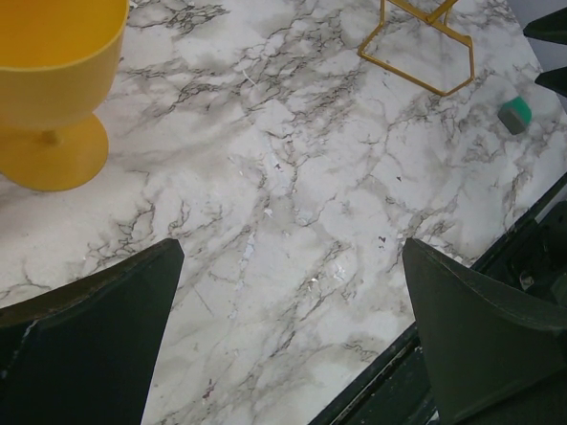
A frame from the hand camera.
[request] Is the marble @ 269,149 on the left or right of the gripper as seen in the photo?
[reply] Left, no doubt.
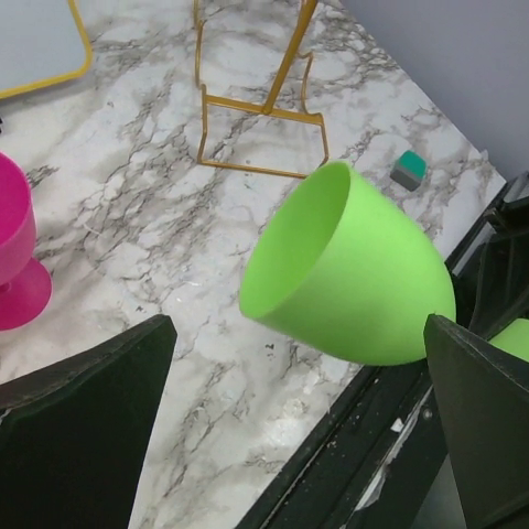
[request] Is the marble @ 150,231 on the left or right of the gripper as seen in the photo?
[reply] Left, no doubt.
